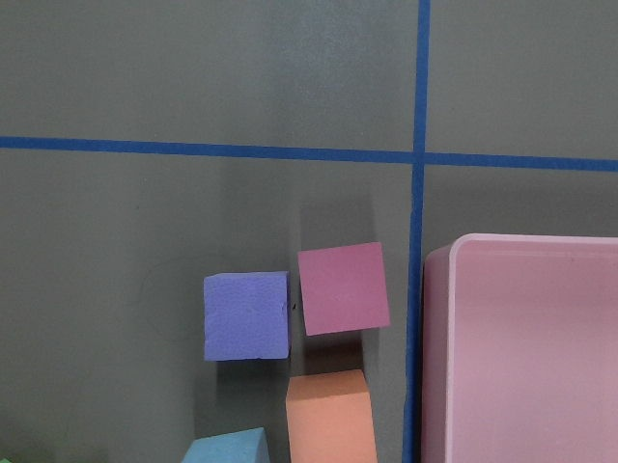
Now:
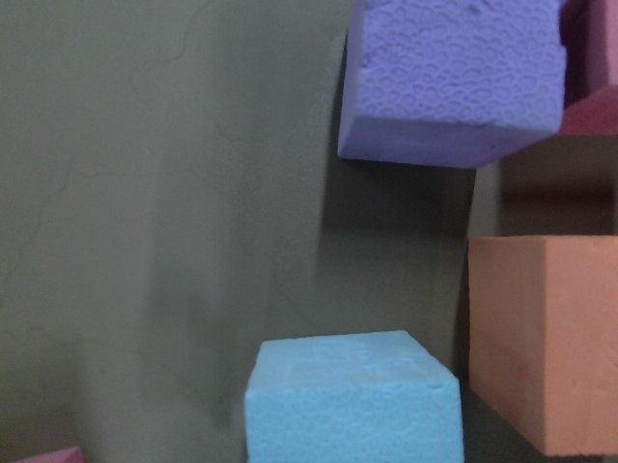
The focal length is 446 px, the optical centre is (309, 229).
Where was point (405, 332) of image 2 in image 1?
[262, 426]
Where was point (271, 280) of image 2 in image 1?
[197, 406]
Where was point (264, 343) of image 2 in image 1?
[194, 439]
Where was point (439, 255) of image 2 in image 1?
[277, 386]
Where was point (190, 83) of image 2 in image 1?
[150, 314]
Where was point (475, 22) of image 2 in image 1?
[248, 318]
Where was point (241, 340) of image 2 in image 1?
[185, 437]
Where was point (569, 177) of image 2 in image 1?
[337, 341]
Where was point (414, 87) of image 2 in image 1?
[227, 345]
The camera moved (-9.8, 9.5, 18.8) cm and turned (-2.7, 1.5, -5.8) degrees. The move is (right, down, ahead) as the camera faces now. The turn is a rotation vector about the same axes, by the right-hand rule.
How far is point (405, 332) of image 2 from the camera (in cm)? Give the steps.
In image 1: (262, 426)
Lens distortion: small
Corrected for the turn = (262, 426) rotated by (2.7, -1.5, 5.8) degrees = (233, 396)
Parallax in x = 233 - 405 = -172 px
Pixels from centre = 233 - 309 = -76 px
Depth = (focal length * move right - pixels from centre * move ahead) / parallax = (446 * (-9.8) - (-76) * 18.8) / (-172) = (-4370.8 - (-1428.8)) / (-172) = -2942 / (-172) = 17.1 cm
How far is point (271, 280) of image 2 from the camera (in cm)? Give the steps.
In image 1: (197, 406)
Lens distortion: small
Corrected for the turn = (197, 406) rotated by (2.7, -1.5, 5.8) degrees = (170, 371)
Parallax in x = 170 - 271 = -101 px
Pixels from centre = 170 - 309 = -139 px
Depth = (focal length * move right - pixels from centre * move ahead) / parallax = (446 * (-9.8) - (-139) * 18.8) / (-101) = (-4370.8 - (-2613.2)) / (-101) = -1757.6 / (-101) = 17.4 cm
